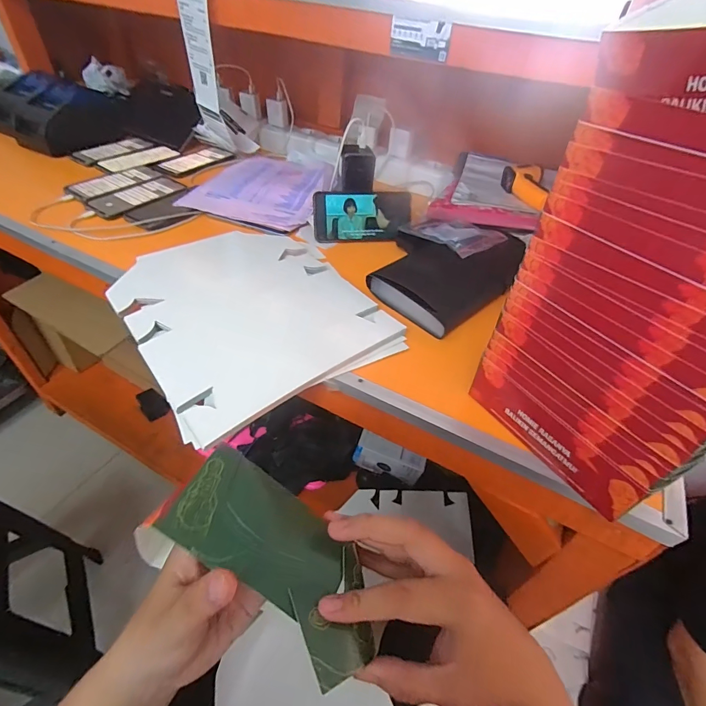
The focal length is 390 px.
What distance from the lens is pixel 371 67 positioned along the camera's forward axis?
85.9 cm

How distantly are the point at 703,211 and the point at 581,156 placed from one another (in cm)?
8.2

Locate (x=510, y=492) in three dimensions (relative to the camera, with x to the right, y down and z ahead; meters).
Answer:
(0.171, 0.151, 0.421)

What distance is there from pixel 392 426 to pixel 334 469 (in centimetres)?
66.2

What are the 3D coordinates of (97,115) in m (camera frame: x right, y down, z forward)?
(-0.589, -0.547, 0.896)

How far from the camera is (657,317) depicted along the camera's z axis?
25.8 cm

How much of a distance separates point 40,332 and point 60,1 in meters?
0.876

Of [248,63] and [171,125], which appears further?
[171,125]

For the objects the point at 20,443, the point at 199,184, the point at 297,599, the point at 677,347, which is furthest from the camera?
the point at 20,443

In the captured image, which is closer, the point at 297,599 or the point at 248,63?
the point at 297,599

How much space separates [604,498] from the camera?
0.337 meters

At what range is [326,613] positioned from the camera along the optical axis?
0.211m

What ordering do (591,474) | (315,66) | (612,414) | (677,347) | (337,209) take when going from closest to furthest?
(677,347) → (612,414) → (591,474) → (337,209) → (315,66)

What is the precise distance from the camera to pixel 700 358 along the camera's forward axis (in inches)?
9.71

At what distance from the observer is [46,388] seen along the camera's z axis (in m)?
1.297

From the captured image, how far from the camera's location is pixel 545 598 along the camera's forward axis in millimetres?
524

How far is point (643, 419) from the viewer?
11.30 inches

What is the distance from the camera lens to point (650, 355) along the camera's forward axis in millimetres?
270

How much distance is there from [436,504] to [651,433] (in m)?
0.785

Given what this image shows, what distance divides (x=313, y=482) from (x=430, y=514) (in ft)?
1.042

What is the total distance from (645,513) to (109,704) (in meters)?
0.435

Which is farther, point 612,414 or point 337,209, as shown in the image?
point 337,209

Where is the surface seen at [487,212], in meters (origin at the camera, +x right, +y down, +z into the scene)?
(0.232, -0.243, 0.674)
